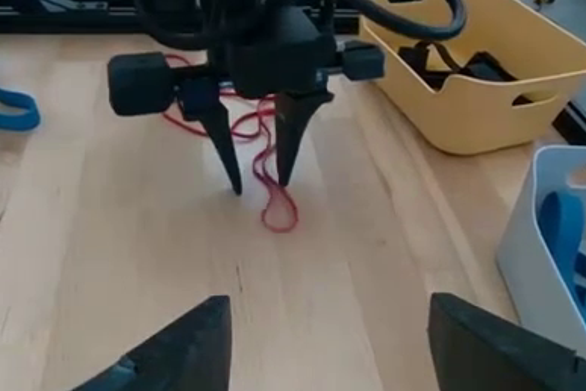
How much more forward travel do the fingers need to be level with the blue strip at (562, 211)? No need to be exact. Approx. 0.20 meters.
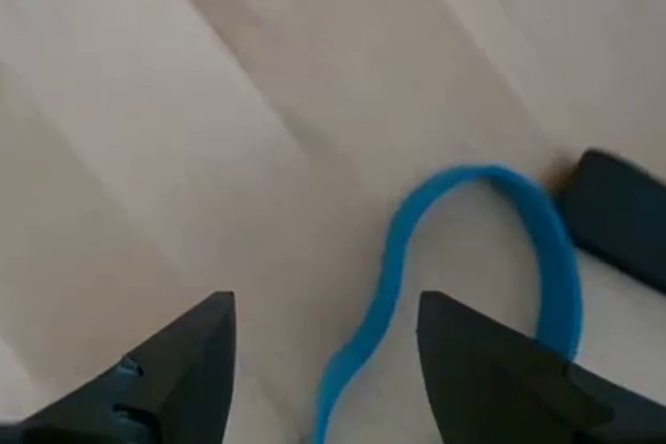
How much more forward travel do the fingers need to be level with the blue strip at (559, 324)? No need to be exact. Approx. 0.02 meters.
